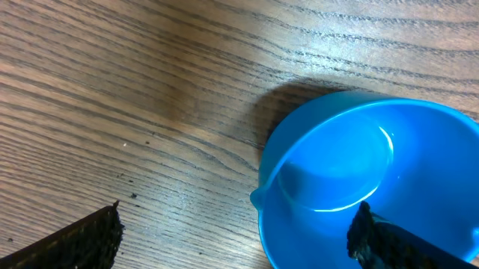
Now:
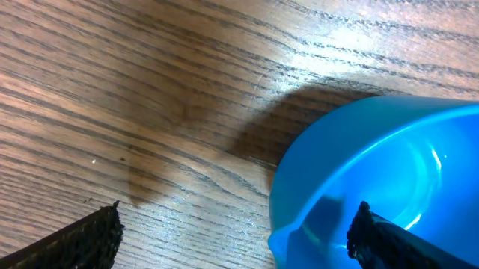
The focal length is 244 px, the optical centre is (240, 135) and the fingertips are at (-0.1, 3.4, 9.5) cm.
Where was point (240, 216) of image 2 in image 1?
[240, 188]
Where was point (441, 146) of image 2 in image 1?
[394, 131]
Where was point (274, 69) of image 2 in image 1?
[264, 71]
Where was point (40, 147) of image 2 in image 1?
[84, 134]
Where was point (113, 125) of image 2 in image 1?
[140, 116]
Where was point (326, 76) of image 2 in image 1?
[305, 77]
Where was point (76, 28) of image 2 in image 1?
[113, 42]
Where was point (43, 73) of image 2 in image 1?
[88, 77]
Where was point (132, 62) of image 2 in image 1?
[155, 67]
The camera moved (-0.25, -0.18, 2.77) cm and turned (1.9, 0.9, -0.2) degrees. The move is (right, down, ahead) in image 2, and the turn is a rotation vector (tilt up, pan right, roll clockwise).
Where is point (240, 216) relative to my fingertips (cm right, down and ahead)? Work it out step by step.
In image 1: (240, 188)
Lens distortion: small
With the camera's turn undone = (240, 188) rotated by (-1.9, -0.9, 0.2) degrees = (236, 197)
Disparity in y = 197 - 216 = -19 px
Pixels from centre = 197 - 135 = 62 px
Depth = (focal length · move down - pixels from centre · move ahead) / disparity = (244 · (-0.18) - 62 · 2.77) / (-19) = (-43.92 - 171.74) / (-19) = -215.66 / (-19) = 11.4 cm
Right of the camera = (x - centre x) · depth / focal length = (240 - 240) · 11.4 / 244 = 0.0 cm
Down from the camera = (y - centre y) · depth / focal length = (216 - 135) · 11.4 / 244 = 3.8 cm
Offset = (right, down, depth) - fingertips = (0.0, 3.8, 11.4) - (-0.1, 3.4, 9.5) = (0.1, 0.4, 1.9) cm
Is that point where the fingertips would close? maybe
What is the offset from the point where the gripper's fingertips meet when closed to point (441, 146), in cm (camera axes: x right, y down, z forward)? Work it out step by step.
In image 1: (394, 131)
Lens distortion: small
With the camera's turn undone = (394, 131) rotated by (-1.9, -0.9, 0.2) degrees = (389, 140)
Disparity in x = 389 - 441 = -52 px
Pixels from centre = 389 - 240 = 149 px
Depth = (focal length · move right - pixels from centre · move ahead) / disparity = (244 · (-0.25) - 149 · 2.77) / (-52) = (-61 - 412.73) / (-52) = -473.73 / (-52) = 9.1 cm
Right of the camera = (x - centre x) · depth / focal length = (441 - 240) · 9.1 / 244 = 7.5 cm
Down from the camera = (y - centre y) · depth / focal length = (146 - 135) · 9.1 / 244 = 0.4 cm
Offset = (right, down, depth) - fingertips = (7.5, 0.4, 9.1) - (-0.1, 3.4, 9.5) = (7.6, -3.0, -0.4) cm
Is that point where the fingertips would close? no
